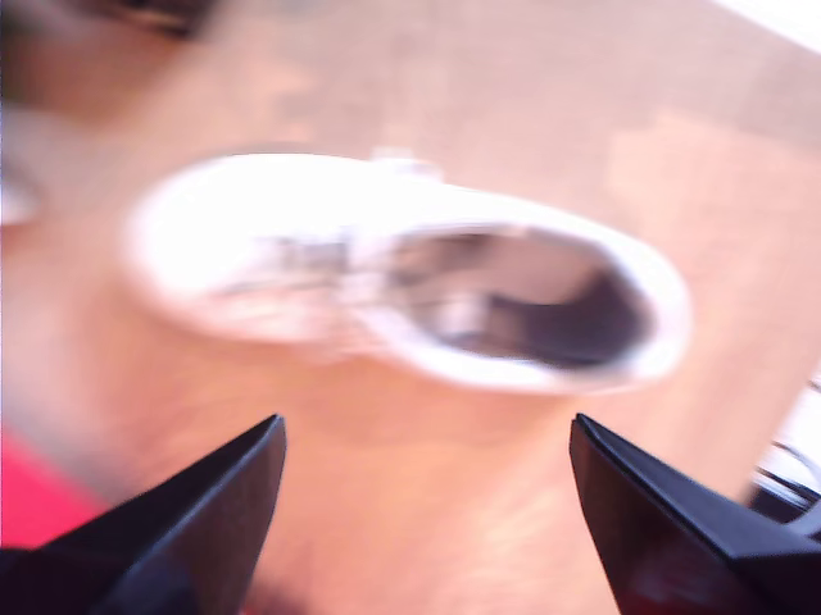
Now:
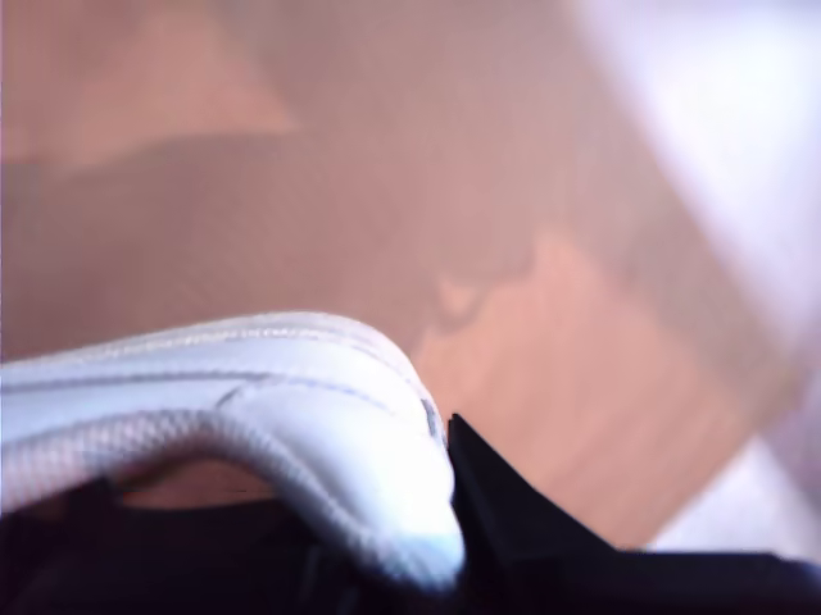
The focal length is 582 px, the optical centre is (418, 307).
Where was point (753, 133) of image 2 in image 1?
out of view
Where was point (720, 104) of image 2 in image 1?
out of view
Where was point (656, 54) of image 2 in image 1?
out of view
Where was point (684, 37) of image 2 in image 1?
out of view
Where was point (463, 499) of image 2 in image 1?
on the gripper
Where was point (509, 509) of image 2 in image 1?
on the gripper
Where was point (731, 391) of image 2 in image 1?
out of view
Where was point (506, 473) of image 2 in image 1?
on the gripper
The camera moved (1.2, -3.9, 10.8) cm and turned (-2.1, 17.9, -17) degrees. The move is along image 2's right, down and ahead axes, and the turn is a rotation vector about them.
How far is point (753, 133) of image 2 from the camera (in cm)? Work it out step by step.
Same point in image 1: out of view, so can't triangulate
Estimated depth: about 23.6 cm
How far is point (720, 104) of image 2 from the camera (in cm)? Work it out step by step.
Same point in image 1: out of view, so can't triangulate
Estimated depth: about 23.3 cm
